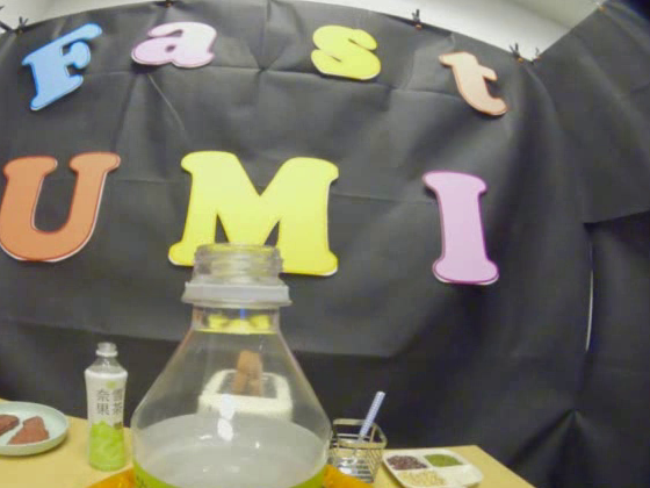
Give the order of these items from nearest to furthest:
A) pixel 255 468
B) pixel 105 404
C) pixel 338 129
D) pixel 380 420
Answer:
pixel 255 468
pixel 105 404
pixel 380 420
pixel 338 129

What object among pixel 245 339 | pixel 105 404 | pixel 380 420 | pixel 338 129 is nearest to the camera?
pixel 245 339

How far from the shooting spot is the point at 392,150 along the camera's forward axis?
89.8 centimetres

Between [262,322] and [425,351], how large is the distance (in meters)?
0.750

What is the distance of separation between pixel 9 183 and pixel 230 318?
99.7 cm

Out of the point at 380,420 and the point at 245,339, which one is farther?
the point at 380,420

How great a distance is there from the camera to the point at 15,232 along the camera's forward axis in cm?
67.7

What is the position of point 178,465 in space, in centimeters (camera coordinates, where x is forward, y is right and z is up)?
(7.5, -3.6, -6.5)

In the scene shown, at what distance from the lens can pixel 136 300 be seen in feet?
2.300

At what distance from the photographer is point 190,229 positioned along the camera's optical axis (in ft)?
2.528

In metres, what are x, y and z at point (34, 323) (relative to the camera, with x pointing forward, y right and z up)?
(0.634, -0.643, -0.179)

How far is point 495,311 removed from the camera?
2.674 ft

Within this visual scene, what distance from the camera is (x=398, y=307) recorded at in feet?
2.587

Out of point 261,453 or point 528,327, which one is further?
point 528,327

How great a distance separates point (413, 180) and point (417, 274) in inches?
10.15

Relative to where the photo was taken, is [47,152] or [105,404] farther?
[47,152]

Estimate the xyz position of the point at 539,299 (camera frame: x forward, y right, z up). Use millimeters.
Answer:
(830, 556, -121)

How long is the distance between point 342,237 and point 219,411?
0.743m

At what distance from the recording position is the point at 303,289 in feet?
2.551

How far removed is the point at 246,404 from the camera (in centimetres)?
9.0

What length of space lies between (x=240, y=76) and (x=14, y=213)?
70.6cm

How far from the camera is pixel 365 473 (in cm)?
45.9

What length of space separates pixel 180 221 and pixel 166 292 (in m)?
0.182
